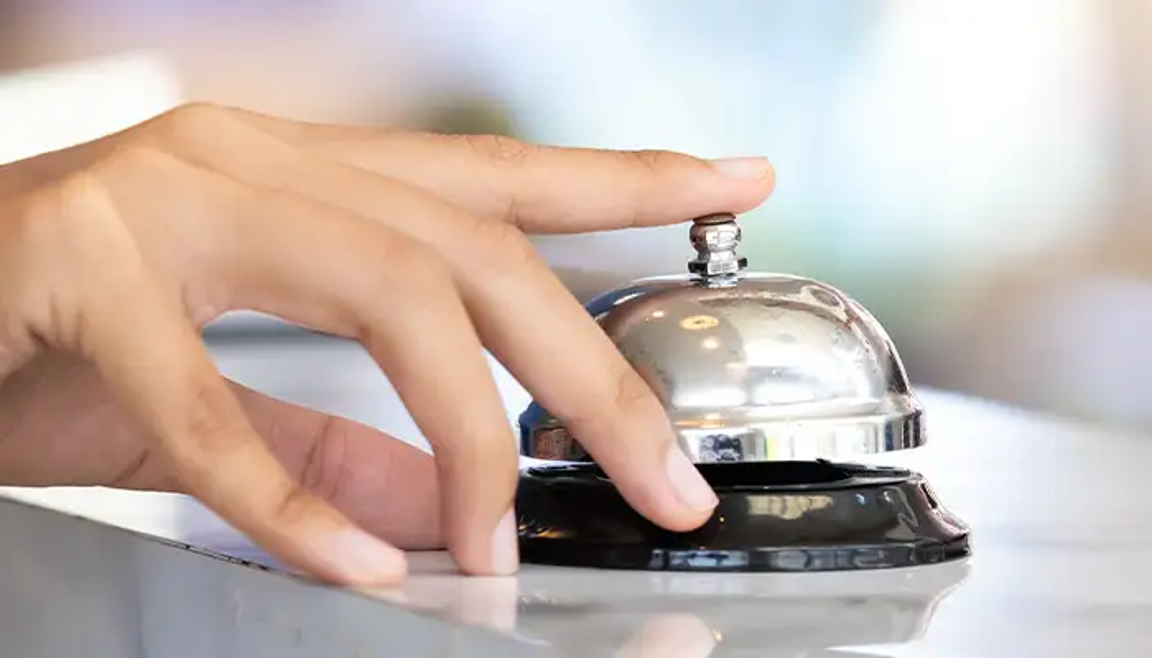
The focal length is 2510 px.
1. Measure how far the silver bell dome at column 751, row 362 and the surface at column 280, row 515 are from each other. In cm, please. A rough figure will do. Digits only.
9
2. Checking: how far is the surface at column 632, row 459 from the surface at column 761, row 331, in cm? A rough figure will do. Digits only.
4
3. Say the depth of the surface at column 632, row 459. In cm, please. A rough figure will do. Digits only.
45
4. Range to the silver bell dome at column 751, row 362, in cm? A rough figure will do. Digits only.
47
